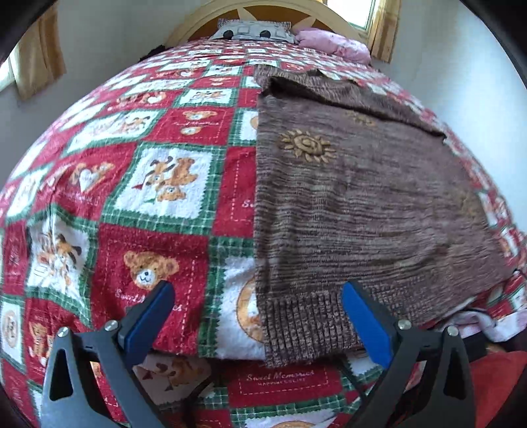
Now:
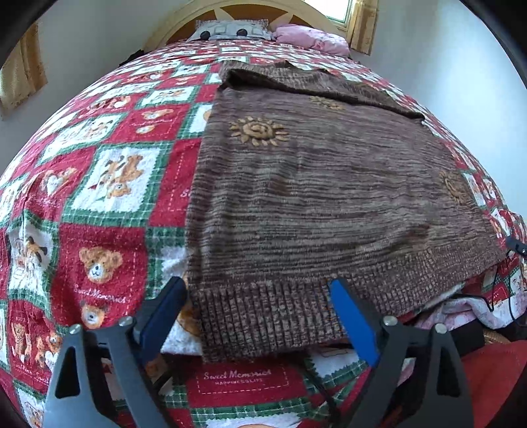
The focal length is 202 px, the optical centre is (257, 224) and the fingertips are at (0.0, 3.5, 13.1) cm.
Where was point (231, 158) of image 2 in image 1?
[288, 172]
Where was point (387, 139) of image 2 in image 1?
[416, 159]
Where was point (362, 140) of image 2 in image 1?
[395, 160]
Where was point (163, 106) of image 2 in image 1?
[205, 108]
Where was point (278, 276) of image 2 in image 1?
[333, 286]
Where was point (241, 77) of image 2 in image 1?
[281, 85]
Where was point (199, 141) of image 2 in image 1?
[253, 150]
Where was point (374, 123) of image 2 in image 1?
[403, 141]
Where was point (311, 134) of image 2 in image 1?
[354, 153]
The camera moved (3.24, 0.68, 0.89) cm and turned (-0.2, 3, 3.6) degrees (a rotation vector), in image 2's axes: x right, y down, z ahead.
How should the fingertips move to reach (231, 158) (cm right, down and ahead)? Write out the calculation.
Match in image 1: (288, 172)
Lens distortion: small
Without the rotation = (288, 172) rotated by (0.2, -3, -3.6) degrees = (274, 170)
Parallax in x = 274 − 231 = 43 px
Pixels from centre = 274 − 257 = 17 px
Depth = (focal length × move right − pixels from centre × move ahead) / parallax = (202 × 3.24 − 17 × 0.89) / 43 = (654.48 − 15.13) / 43 = 639.35 / 43 = 14.9 cm
Right of the camera ≈ -2.0 cm
Down from the camera ≈ -5.0 cm
Offset = (right, down, depth) − fingertips = (-2.0, -5.0, 14.9) − (0.0, 3.5, 13.1) = (-2.0, -8.5, 1.8) cm
Is that point where the fingertips would close? no
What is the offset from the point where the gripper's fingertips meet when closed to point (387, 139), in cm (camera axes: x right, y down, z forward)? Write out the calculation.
Match in image 1: (416, 159)
Lens distortion: too large to triangulate
Depth ≈ 19.9 cm
Right of the camera ≈ 16.5 cm
Down from the camera ≈ -10.7 cm
Offset = (right, down, depth) − fingertips = (16.5, -10.7, 19.9) − (0.0, 3.5, 13.1) = (16.5, -14.2, 6.8) cm
Is that point where the fingertips would close? no
